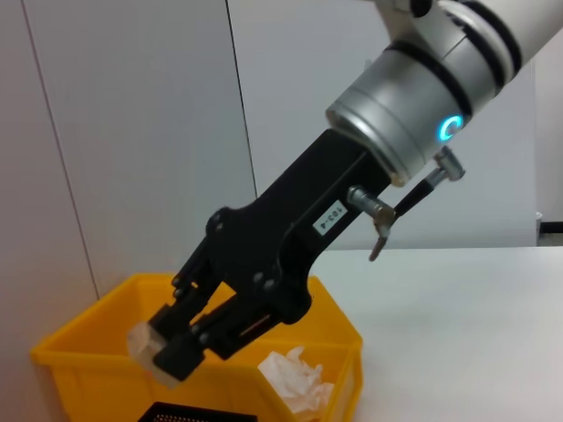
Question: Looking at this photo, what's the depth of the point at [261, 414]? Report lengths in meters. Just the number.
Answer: 0.360

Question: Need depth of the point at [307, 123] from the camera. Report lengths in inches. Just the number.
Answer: 32.1

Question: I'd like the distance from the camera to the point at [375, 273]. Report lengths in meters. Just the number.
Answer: 0.748

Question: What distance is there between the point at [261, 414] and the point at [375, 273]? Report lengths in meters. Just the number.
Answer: 0.414

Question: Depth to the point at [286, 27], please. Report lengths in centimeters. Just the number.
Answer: 77.7

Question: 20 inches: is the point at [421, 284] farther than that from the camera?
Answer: yes

